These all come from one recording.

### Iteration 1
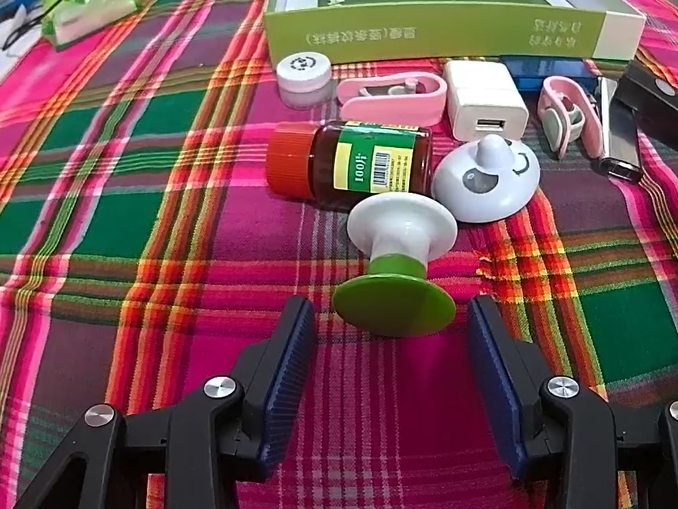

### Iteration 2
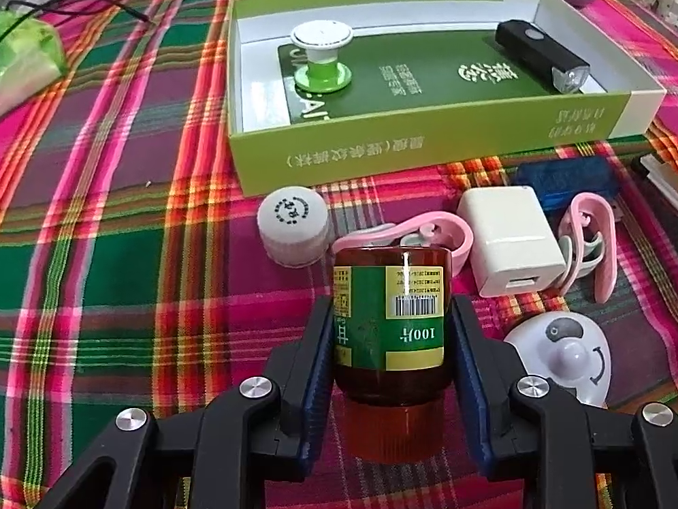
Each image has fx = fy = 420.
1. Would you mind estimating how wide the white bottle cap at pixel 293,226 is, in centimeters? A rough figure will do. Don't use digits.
Three centimetres
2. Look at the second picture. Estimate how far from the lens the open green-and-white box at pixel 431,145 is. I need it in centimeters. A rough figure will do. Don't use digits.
Eighteen centimetres
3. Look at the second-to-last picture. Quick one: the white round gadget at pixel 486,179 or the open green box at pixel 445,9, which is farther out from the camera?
The open green box
